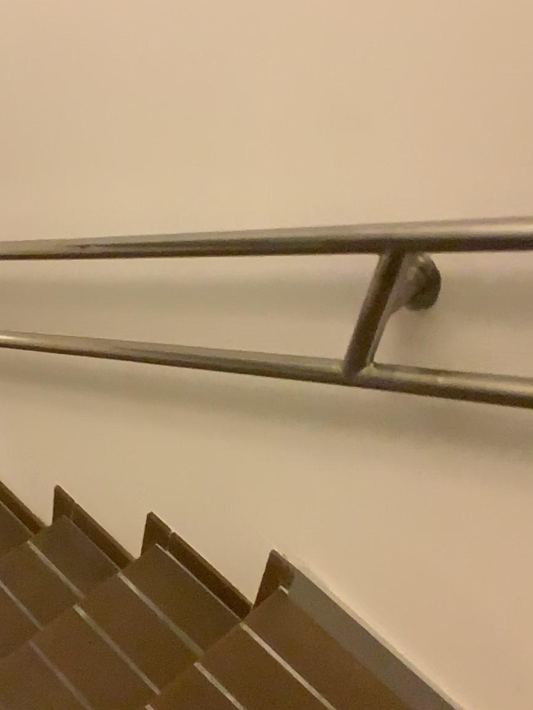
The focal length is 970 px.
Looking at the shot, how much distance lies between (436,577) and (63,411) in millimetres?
885

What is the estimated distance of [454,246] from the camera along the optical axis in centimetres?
104

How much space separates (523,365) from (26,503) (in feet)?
4.72

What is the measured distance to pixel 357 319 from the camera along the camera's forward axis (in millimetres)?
1198

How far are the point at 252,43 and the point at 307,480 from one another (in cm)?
65

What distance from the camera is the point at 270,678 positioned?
1.52m

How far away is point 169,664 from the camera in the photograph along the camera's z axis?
1.66 metres

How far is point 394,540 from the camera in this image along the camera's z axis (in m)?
1.40

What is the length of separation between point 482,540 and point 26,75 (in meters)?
0.97

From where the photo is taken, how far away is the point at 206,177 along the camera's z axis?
1345 millimetres

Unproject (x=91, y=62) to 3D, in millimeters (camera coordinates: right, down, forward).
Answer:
(-253, -424, 1396)

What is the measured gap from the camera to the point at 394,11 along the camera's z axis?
3.37 feet

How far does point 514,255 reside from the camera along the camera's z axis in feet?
3.43

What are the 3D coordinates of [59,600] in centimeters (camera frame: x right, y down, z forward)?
(-40, 48, 187)

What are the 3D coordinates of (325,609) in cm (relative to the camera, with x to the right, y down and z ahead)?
(10, 41, 158)

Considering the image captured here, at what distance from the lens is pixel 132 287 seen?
5.23 ft

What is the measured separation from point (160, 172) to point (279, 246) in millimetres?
253
